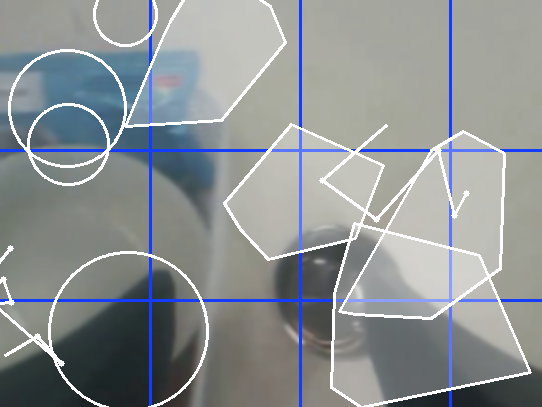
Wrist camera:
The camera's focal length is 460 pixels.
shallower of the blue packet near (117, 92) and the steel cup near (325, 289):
The blue packet
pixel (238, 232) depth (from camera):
0.311 m
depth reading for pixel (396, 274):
0.305 m
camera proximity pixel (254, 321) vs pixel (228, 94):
Pixel (254, 321)
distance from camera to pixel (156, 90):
0.205 m
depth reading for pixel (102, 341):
0.080 m
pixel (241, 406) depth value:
0.281 m
